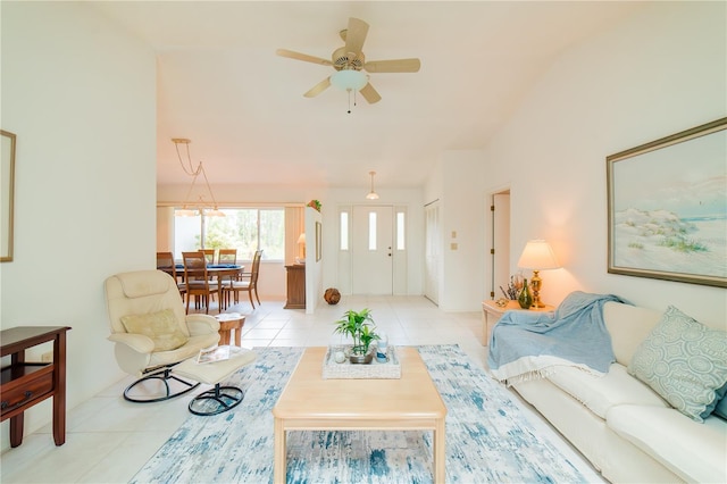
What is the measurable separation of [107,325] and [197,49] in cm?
266

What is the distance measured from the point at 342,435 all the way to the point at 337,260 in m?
5.05

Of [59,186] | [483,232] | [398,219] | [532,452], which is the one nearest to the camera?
[532,452]

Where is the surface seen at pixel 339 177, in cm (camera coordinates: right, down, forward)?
(-48, -127, 632)

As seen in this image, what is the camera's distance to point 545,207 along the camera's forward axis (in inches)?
140

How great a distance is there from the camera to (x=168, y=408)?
7.55ft

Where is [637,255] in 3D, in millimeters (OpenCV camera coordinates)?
(2076, 99, 2416)

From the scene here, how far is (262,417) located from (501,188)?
13.5ft

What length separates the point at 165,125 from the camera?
434 cm

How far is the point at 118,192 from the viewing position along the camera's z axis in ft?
8.86

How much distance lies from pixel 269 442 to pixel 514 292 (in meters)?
2.99

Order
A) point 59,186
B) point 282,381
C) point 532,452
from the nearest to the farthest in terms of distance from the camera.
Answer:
1. point 532,452
2. point 59,186
3. point 282,381

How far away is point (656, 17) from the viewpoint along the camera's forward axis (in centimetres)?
226

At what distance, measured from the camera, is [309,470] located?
1690 millimetres

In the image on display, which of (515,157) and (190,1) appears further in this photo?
(515,157)

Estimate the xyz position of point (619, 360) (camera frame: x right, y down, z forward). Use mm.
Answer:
(1724, 799, 2148)

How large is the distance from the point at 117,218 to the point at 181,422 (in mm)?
1728

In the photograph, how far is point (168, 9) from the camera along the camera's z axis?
2.52 m

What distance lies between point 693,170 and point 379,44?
2.57m

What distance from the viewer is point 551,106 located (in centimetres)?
340

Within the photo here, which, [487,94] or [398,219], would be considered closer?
[487,94]

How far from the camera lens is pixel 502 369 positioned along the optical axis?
8.48ft

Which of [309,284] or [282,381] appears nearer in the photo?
[282,381]
